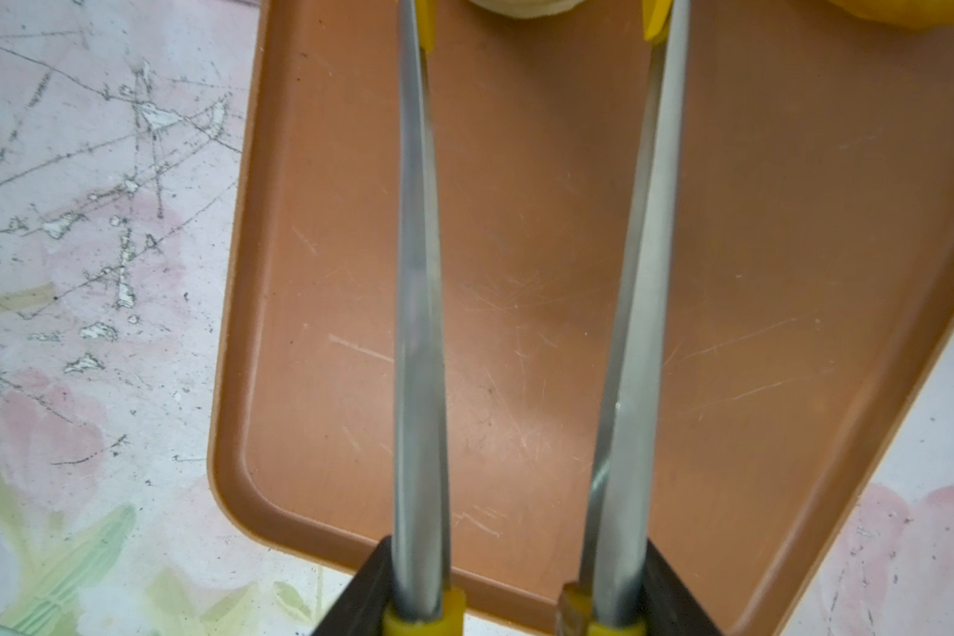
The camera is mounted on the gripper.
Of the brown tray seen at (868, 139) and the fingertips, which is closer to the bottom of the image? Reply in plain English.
The fingertips are nearer the bottom of the image than the brown tray seen at (868, 139).
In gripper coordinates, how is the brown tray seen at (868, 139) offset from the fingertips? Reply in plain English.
12.9 cm right, 7.7 cm up and 9.9 cm forward, relative to the hand.
